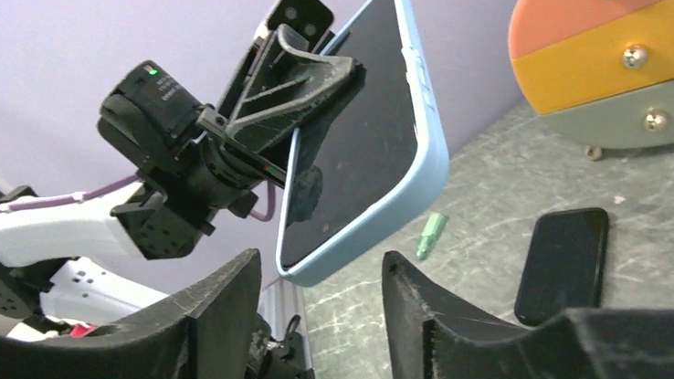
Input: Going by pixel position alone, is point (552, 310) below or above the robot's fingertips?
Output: below
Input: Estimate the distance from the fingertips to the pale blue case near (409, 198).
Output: 2.1 in
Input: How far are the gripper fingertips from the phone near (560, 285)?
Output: 13.6 in
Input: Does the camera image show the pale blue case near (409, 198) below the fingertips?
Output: no
